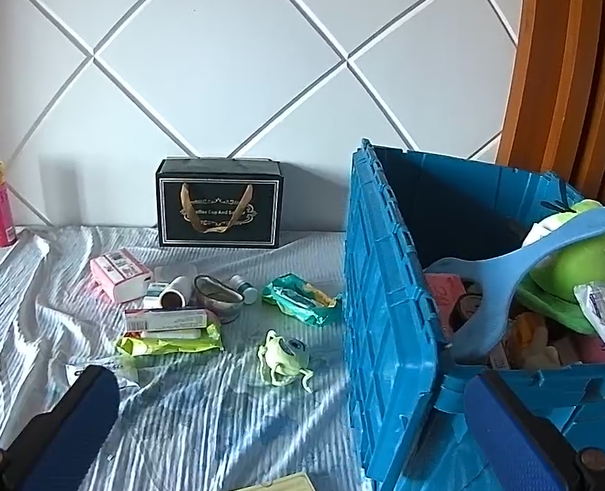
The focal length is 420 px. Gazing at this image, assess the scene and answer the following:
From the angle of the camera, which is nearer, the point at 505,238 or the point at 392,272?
the point at 392,272

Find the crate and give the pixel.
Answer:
(527, 388)

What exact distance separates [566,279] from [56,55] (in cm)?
107.5

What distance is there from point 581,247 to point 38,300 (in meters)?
0.886

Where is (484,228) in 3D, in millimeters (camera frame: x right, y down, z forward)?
(368, -36, 791)

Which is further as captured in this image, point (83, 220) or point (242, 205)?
point (83, 220)

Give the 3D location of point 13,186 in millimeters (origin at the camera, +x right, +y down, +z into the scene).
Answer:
(-773, -162, 918)

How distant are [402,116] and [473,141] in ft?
0.729

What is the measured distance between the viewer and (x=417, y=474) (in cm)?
34.0

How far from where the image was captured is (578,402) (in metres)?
0.255

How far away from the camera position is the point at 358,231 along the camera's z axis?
581mm

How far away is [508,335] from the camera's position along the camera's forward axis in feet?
1.307

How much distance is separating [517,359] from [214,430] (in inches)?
15.26

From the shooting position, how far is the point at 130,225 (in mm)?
1011

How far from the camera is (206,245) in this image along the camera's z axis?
945 mm

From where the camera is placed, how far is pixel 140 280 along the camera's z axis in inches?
29.06

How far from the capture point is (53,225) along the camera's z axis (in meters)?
0.971

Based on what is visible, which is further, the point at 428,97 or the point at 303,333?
the point at 428,97
